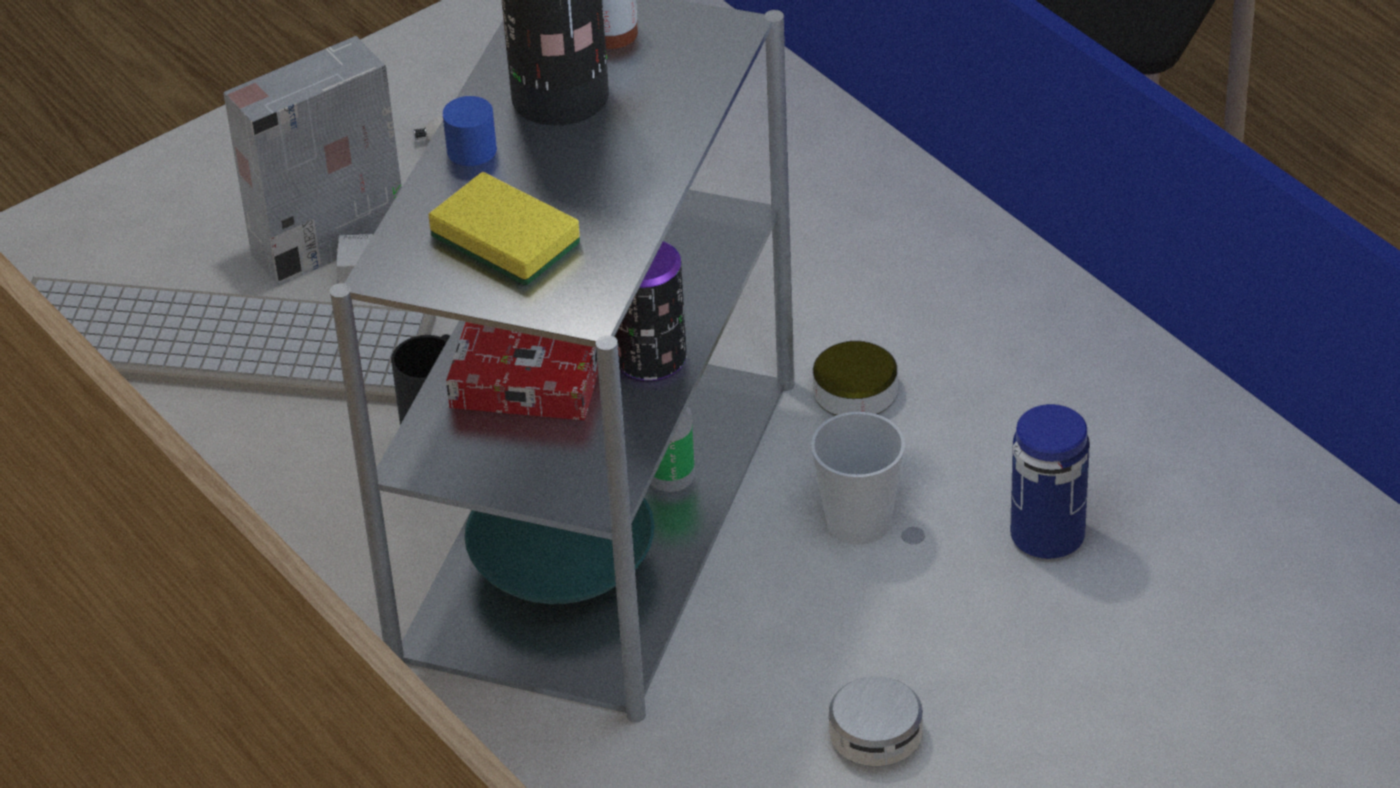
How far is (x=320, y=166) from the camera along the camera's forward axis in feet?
11.809

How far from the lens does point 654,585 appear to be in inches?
130.52

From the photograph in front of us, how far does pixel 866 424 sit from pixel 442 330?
508mm

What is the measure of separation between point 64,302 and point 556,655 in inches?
28.80

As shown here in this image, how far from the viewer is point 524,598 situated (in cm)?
326.3

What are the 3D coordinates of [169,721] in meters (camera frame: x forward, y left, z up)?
(2.999, 0.456, -0.281)

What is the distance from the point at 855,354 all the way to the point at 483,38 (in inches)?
27.97

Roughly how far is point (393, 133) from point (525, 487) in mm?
665

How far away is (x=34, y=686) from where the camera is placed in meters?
3.333

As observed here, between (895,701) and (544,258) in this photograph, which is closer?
(544,258)

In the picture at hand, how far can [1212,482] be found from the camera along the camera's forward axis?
133.72 inches

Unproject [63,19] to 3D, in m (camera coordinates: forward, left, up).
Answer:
(5.232, 0.953, 0.561)

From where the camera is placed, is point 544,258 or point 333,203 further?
point 333,203

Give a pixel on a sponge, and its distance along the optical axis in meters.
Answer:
[504, 228], 2.961 meters

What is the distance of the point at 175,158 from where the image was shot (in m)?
3.825

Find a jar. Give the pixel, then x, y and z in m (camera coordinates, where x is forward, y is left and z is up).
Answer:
(1049, 481), at (3.252, -0.325, -0.081)

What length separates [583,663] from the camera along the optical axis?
10.651 ft

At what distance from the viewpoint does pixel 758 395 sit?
3500 mm

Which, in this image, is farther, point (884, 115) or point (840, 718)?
point (884, 115)
